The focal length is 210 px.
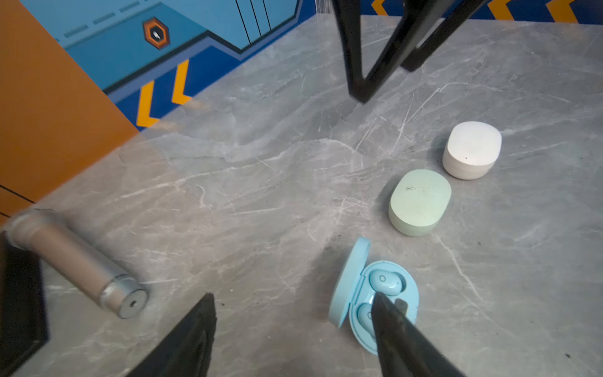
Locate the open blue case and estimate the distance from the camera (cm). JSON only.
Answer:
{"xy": [349, 283], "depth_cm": 13.3}

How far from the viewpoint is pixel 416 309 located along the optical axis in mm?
144

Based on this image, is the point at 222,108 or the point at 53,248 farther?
the point at 222,108

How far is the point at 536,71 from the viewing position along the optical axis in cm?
27.3

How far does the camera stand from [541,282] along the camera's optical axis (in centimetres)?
15.2

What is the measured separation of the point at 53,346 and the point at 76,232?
0.14 metres

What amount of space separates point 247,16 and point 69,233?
515 millimetres

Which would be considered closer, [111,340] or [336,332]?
[336,332]

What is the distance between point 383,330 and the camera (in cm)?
8.6

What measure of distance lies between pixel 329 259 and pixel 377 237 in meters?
0.05

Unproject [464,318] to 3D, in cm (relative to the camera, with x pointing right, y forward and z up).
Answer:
(12.1, 14.9, -8.9)

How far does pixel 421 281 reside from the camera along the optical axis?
0.552 feet

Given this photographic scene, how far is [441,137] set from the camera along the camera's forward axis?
245 mm

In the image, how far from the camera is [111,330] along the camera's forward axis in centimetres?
20.0

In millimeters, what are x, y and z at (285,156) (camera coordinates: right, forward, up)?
(-12, 285, 35)

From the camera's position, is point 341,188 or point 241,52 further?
point 241,52

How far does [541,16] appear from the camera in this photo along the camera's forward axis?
36.9 centimetres

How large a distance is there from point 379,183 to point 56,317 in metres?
0.37
